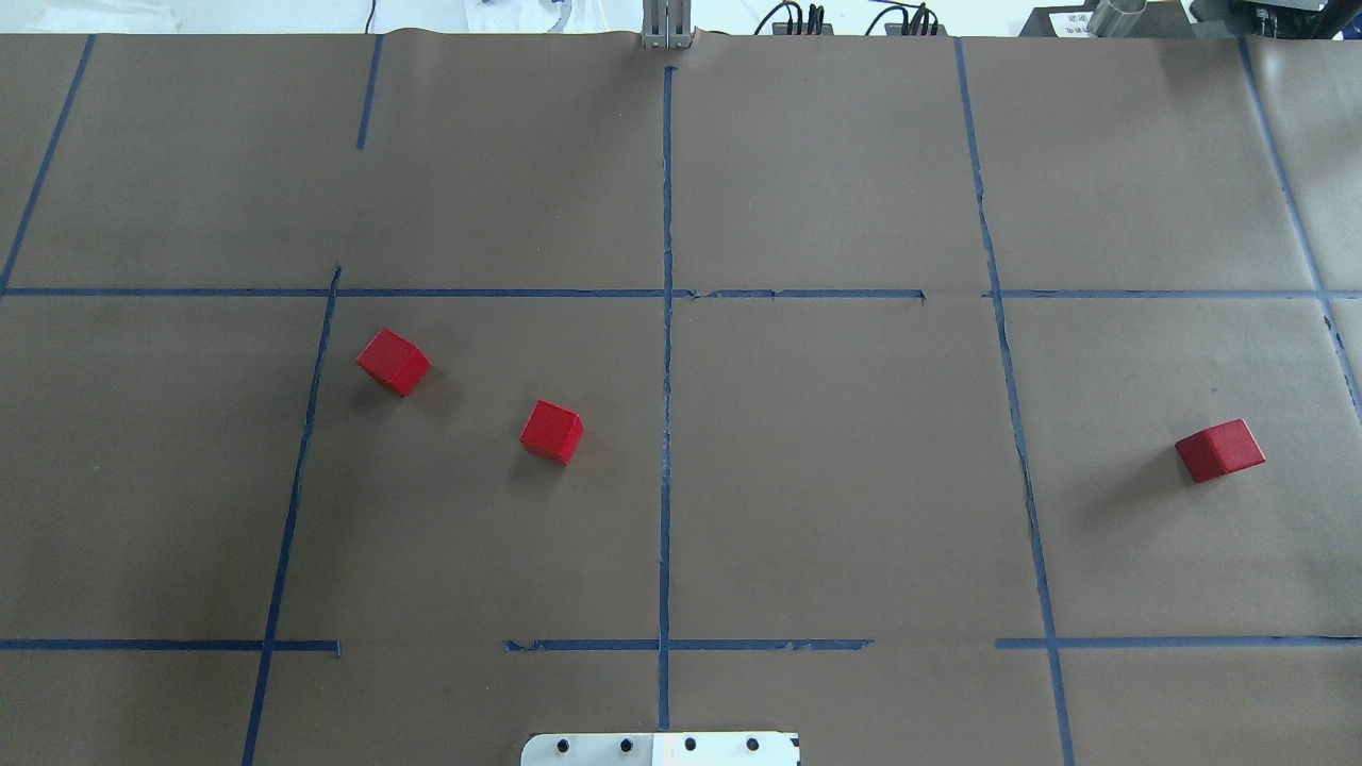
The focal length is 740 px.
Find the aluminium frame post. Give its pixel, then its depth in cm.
(666, 25), 99.4 cm
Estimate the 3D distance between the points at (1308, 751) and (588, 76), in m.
1.11
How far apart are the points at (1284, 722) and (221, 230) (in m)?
1.30
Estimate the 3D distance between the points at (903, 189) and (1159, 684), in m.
0.62
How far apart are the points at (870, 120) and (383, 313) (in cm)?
66.9
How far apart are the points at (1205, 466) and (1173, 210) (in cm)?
34.9
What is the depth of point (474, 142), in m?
0.97
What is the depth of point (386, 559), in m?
0.79
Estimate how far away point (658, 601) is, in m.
0.77
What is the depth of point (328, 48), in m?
1.02
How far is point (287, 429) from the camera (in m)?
0.83
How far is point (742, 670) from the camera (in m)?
0.74
